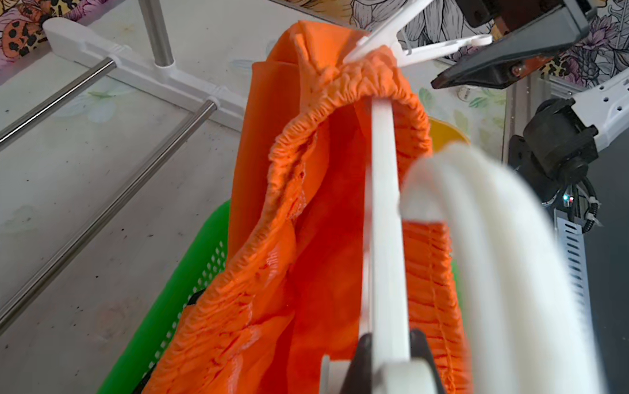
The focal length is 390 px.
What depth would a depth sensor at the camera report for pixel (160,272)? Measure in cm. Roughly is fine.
roughly 48 cm

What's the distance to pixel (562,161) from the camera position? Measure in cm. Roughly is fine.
roughly 44 cm

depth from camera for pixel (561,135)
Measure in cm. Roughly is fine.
roughly 43 cm

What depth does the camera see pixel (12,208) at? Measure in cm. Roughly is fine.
roughly 51 cm

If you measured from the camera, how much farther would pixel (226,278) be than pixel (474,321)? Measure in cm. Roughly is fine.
roughly 9 cm

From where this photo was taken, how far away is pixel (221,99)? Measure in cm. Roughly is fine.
roughly 56 cm

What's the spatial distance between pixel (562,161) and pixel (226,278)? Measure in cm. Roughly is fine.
roughly 45 cm

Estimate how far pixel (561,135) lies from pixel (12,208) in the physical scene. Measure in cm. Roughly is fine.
roughly 64 cm

